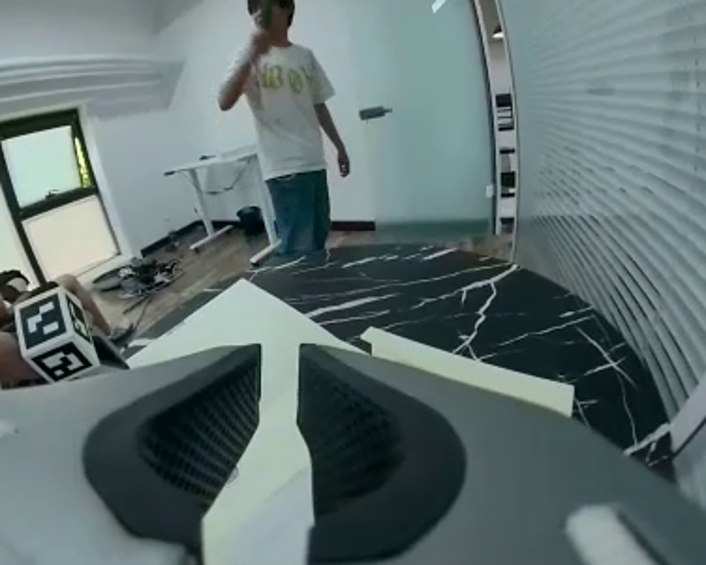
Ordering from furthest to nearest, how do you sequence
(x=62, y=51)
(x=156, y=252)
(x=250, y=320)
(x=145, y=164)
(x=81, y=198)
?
(x=156, y=252) > (x=145, y=164) > (x=81, y=198) > (x=62, y=51) > (x=250, y=320)

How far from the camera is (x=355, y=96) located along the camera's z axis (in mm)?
1805

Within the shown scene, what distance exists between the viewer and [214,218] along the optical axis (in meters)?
3.05

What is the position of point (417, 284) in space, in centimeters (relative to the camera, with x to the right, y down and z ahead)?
(12.2, 0.5, 55.3)

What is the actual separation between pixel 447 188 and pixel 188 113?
2.72 meters

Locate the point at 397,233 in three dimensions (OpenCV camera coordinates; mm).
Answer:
(367, -387, 2339)

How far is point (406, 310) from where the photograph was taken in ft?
1.62

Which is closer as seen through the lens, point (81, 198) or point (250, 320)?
point (250, 320)

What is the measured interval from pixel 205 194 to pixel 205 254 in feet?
2.90

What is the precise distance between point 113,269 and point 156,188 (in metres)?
1.04

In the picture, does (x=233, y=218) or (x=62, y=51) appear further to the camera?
(x=233, y=218)

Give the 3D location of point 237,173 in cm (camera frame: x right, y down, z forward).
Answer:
(-117.7, -110.3, 259.6)

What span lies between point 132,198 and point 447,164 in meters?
3.05

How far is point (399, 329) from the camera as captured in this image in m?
0.46

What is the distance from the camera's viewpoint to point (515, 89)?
868 mm

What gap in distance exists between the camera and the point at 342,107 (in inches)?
74.15

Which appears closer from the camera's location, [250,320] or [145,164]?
[250,320]

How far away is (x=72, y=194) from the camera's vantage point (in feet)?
6.11

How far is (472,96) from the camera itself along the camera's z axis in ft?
5.25

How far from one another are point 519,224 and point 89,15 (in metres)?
3.80

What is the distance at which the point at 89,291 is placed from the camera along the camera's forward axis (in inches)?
78.85

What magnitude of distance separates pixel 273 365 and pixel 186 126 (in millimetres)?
3210

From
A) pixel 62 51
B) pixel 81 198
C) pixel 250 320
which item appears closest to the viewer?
pixel 250 320
